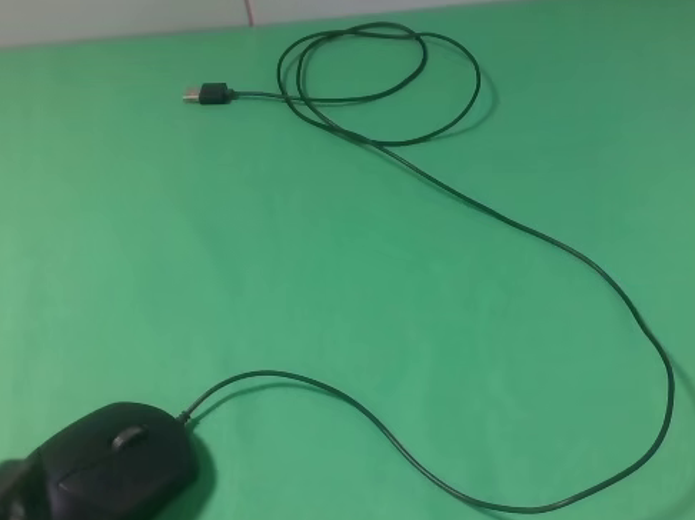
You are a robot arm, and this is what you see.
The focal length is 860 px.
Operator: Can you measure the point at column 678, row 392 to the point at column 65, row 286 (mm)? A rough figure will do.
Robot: 338
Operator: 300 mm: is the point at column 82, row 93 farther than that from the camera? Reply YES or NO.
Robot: YES
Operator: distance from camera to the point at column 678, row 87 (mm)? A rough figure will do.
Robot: 580
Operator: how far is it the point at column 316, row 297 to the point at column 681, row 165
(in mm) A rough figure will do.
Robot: 239
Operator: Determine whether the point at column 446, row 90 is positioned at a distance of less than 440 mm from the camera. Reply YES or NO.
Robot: NO
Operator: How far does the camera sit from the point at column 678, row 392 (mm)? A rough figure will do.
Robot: 416
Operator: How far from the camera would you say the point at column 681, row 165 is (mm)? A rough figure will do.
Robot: 528
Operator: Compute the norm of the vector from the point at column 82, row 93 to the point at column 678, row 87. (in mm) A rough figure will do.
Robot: 420
